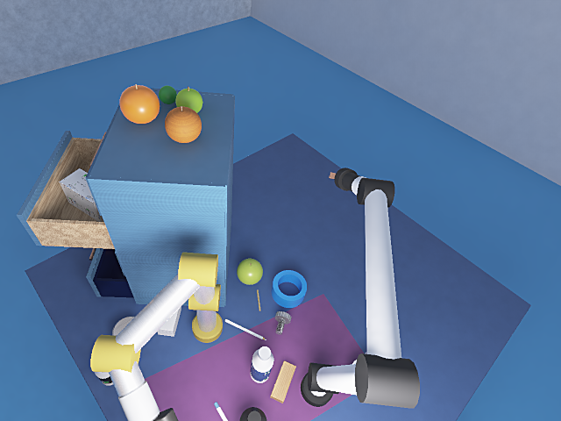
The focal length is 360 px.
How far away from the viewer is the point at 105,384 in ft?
3.00

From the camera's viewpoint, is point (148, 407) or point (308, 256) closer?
point (148, 407)

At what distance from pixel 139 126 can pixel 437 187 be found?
2.27m

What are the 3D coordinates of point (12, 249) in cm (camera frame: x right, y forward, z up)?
(-142.1, 185.1, -20.7)

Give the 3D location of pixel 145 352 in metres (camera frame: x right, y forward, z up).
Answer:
(-0.375, 0.984, -0.392)

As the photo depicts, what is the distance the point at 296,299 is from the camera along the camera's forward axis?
1096 millimetres

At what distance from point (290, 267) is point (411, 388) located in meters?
0.74

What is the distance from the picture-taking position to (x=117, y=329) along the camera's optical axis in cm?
98.0

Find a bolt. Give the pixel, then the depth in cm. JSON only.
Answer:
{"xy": [281, 321], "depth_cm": 105.9}

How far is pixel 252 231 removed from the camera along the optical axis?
4.279 ft

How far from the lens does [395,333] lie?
22.12 inches

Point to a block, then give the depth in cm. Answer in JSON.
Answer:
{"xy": [283, 381], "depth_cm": 96.3}

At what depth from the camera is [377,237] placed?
2.370ft

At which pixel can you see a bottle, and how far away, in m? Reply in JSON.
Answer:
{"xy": [261, 365], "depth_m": 0.886}

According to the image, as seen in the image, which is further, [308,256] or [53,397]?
[53,397]

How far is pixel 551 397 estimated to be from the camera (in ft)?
5.63

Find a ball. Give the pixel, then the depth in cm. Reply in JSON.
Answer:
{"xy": [167, 95], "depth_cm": 83.3}

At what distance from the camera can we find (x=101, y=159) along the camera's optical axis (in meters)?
0.72

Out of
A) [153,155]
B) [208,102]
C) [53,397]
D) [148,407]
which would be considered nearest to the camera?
[148,407]

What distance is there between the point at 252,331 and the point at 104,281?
0.44m

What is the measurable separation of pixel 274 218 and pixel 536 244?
1.89 metres
